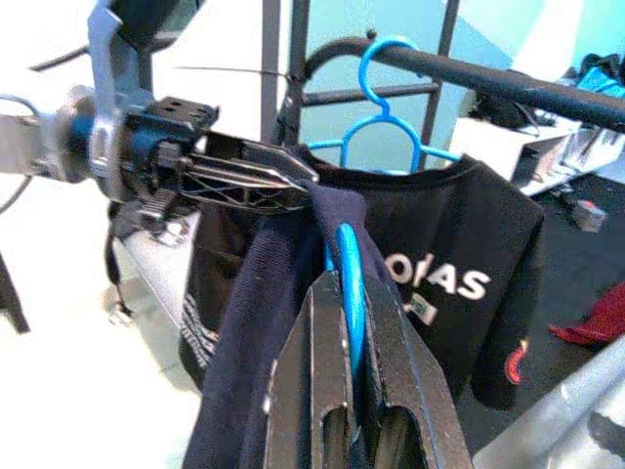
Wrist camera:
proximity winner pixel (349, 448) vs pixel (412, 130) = Pixel (349, 448)
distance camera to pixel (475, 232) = 14.6 inches
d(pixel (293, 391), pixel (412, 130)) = 12.4 inches
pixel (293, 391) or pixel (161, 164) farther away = Pixel (161, 164)
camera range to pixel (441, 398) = 2.6 inches
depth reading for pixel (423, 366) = 2.8 inches
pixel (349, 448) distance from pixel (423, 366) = 0.8 inches
